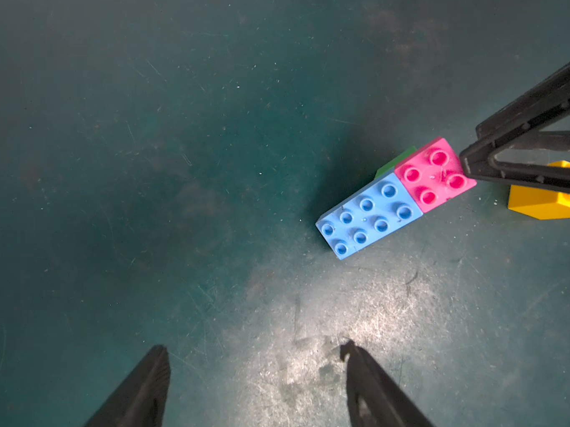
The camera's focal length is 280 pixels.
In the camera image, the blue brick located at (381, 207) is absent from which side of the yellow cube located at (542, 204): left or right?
right
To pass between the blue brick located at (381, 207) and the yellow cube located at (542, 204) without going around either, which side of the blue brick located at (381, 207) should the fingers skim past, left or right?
right
